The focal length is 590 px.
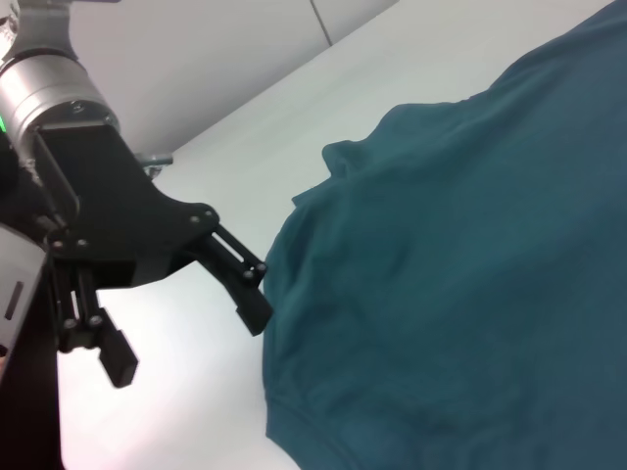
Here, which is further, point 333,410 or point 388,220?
point 388,220

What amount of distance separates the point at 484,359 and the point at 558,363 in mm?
40

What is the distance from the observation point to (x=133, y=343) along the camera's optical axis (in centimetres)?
50.5

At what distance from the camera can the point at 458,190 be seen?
45.2cm

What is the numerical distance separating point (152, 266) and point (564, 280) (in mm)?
236

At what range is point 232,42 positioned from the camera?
2.489 ft

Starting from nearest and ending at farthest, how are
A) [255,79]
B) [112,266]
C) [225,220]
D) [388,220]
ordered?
[112,266], [388,220], [225,220], [255,79]

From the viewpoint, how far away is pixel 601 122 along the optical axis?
0.438m

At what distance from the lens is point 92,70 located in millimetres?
726

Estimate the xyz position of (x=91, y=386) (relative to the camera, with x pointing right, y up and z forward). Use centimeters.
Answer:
(-18.6, -12.2, 49.0)

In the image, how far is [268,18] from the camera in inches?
29.86

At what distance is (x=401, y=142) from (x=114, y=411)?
327mm

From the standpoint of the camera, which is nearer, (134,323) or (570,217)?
(570,217)

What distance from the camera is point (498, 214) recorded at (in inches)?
16.43

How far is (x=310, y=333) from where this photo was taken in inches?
16.41

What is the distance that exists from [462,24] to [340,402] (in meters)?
0.465

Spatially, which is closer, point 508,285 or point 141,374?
point 508,285

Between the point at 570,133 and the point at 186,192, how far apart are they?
407mm

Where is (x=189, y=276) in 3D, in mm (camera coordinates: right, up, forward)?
(-119, -36, 544)

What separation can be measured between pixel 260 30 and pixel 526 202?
1.564 feet

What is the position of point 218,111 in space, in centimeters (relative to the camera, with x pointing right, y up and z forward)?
(-13.4, 17.0, 79.6)

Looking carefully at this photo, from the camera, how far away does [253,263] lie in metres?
0.297

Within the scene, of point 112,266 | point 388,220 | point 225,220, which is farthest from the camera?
point 225,220
